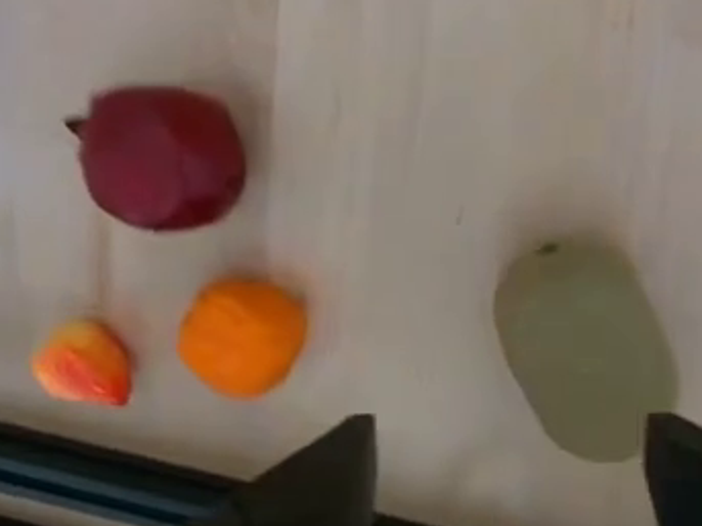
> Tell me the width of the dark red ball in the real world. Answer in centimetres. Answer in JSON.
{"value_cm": 4.7}
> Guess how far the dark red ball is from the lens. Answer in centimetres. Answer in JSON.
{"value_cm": 19.2}
